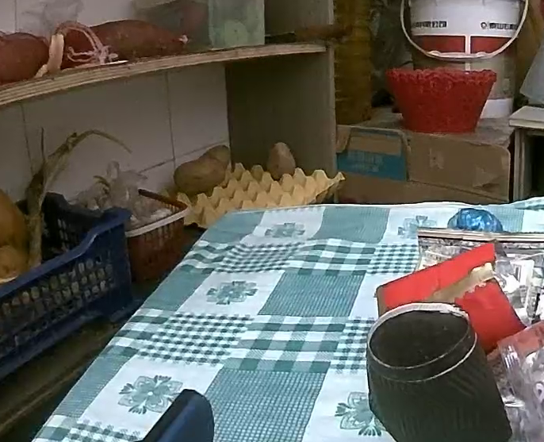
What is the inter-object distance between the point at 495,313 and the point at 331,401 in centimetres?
12.1

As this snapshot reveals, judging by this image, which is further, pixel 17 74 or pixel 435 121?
pixel 435 121

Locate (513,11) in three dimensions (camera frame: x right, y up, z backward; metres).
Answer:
(0.533, 0.510, -0.978)

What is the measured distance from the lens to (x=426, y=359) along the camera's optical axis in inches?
8.70

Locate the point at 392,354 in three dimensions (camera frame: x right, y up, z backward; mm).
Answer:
(58, -66, -231)

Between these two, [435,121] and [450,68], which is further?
[450,68]

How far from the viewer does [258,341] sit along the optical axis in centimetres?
37.7

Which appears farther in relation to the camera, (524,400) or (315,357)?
(315,357)

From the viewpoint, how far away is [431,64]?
1.06 meters

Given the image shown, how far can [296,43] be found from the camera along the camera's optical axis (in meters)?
0.84

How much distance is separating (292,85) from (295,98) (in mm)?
27

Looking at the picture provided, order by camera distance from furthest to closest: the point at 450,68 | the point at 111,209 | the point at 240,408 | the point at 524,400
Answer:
the point at 450,68 > the point at 111,209 > the point at 240,408 > the point at 524,400

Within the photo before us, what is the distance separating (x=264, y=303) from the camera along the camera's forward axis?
1.412 feet

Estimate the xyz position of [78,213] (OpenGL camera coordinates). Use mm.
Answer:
(-273, 15, -648)

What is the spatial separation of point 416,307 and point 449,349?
0.04 m

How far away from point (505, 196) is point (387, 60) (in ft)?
1.79

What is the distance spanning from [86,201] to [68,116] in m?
0.16

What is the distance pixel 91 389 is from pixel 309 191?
624 mm

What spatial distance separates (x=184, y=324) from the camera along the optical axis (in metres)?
0.42

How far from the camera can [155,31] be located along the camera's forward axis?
0.65 metres

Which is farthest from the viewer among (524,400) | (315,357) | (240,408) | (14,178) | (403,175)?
(403,175)

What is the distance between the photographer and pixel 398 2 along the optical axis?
3.797 ft

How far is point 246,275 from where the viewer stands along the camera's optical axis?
48.7 cm
